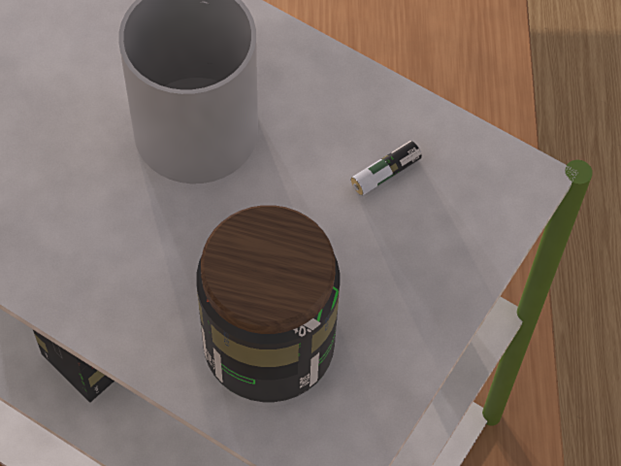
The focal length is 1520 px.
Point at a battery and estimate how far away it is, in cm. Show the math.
Location: (386, 168)
Edges: (354, 188), (418, 148)
Apparent span = sqrt((418 - 354)^2 + (188 - 148)^2) = 75 px
True span: about 5.2 cm
Depth = focal length * true span / apparent span = 1520 * 5.2 / 75 = 105.4 cm
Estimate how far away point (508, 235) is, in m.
1.010
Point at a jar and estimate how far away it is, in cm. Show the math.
Location: (268, 303)
Edges: (199, 303), (338, 303)
Apparent span = 338 - 199 = 139 px
True span: about 8.0 cm
Depth = focal length * true span / apparent span = 1520 * 8.0 / 139 = 87.5 cm
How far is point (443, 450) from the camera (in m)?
1.429
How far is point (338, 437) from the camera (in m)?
0.942
